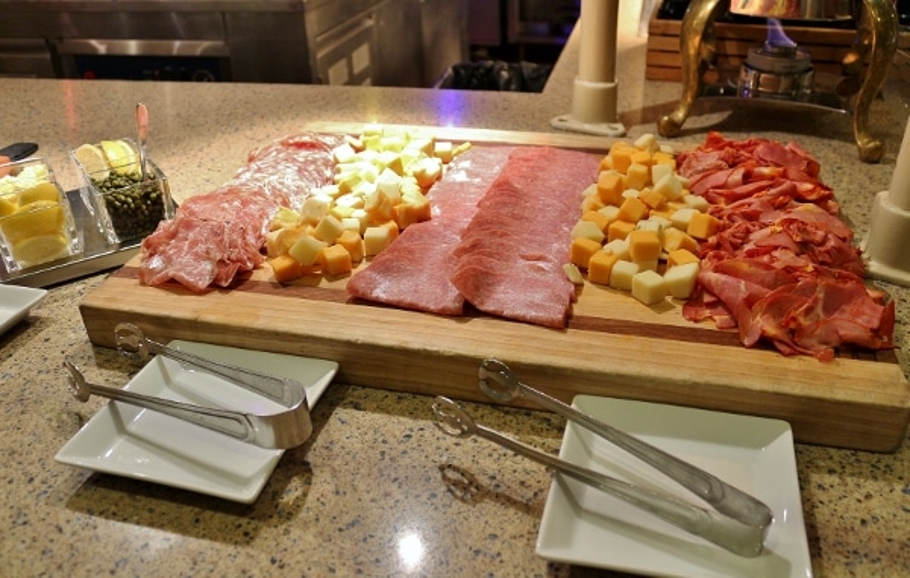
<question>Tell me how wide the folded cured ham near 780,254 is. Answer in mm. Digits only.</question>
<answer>132</answer>
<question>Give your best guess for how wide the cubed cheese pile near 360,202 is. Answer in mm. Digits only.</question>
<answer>88</answer>
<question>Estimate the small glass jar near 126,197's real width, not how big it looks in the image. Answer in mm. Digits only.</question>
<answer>72</answer>
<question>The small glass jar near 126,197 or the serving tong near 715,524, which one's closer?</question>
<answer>serving tong</answer>
